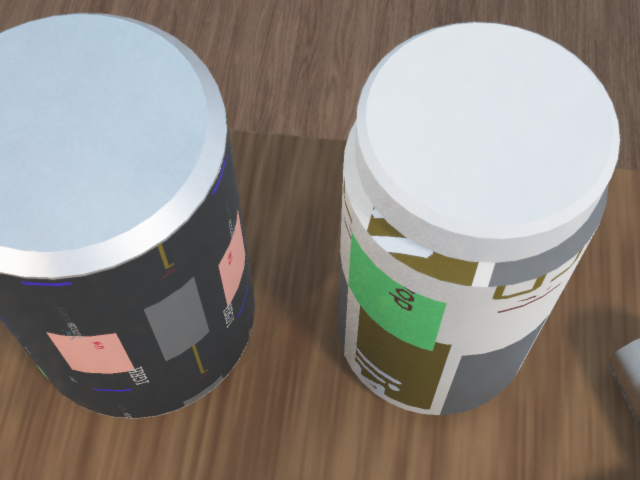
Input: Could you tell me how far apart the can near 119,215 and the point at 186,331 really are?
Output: Around 0.055 m.
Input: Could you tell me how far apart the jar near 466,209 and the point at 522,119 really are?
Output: Around 0.026 m.
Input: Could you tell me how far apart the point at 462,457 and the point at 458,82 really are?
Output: Around 0.132 m.
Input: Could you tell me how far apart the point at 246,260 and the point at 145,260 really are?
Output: Around 0.070 m.
